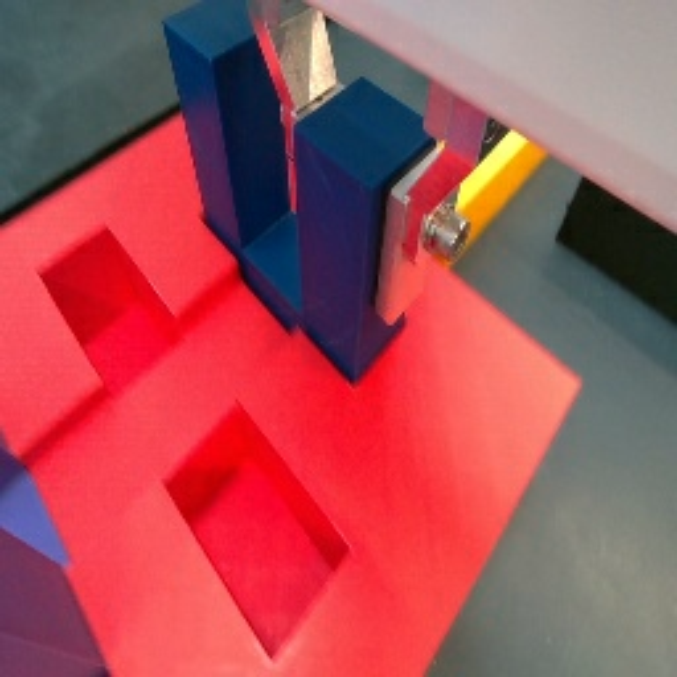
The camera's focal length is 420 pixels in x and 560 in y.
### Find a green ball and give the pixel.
can't see any green ball

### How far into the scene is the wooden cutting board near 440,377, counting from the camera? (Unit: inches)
not found

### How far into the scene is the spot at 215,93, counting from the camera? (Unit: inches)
5.7

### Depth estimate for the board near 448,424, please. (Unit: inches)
6.0

